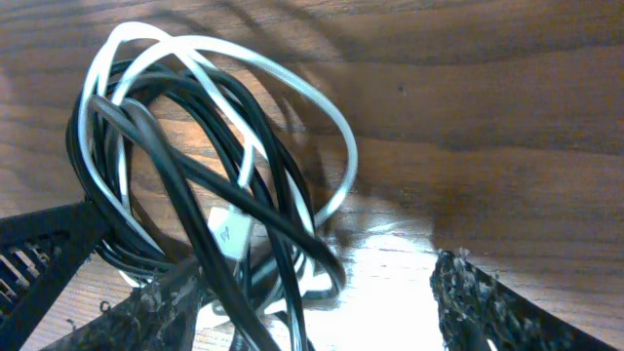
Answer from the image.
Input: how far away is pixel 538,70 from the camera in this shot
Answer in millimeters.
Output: That's 90 mm.
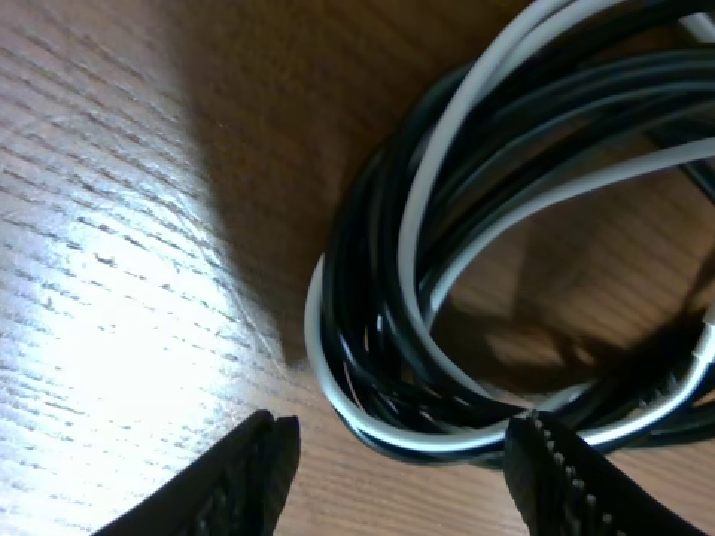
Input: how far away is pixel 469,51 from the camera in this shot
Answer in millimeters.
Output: That's 83 mm.
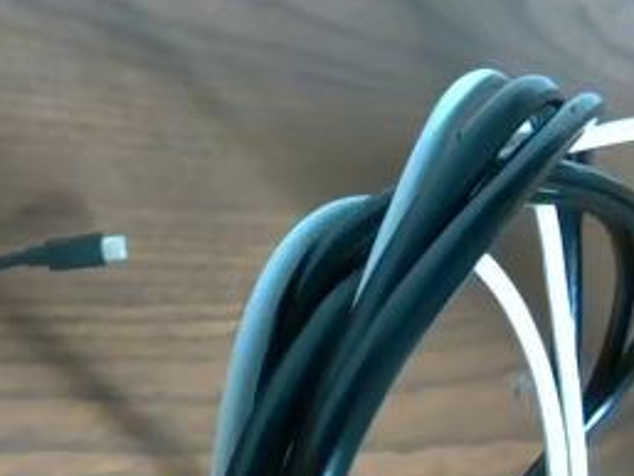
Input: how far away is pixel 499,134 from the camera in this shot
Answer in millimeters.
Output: That's 94 mm.
